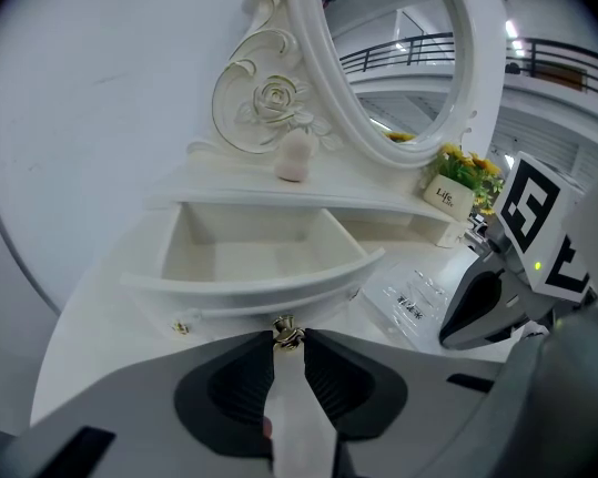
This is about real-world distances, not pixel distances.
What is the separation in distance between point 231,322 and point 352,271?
8.6 cm

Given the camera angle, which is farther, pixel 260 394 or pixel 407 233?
pixel 407 233

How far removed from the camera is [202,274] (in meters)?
0.141

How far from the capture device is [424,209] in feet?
0.951

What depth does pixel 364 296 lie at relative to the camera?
0.178 m

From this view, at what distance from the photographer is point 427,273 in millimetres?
251

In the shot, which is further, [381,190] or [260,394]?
[381,190]

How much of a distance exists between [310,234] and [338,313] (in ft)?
0.295

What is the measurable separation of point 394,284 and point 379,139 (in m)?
0.254

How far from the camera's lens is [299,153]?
17.0 centimetres

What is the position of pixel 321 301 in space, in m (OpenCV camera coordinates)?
(0.015, 0.042, 0.107)

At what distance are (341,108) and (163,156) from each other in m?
0.278

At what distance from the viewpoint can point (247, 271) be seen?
0.155 meters

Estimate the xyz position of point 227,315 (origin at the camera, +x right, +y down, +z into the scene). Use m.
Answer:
(-0.043, 0.047, 0.091)

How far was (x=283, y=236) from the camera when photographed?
190 millimetres

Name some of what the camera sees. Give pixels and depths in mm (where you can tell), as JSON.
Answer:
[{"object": "glossy dressing table", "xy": [101, 335]}, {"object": "curved white drawer", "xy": [256, 287], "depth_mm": 87}, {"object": "white sunflower pot", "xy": [452, 196]}]

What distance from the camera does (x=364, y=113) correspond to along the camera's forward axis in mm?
235
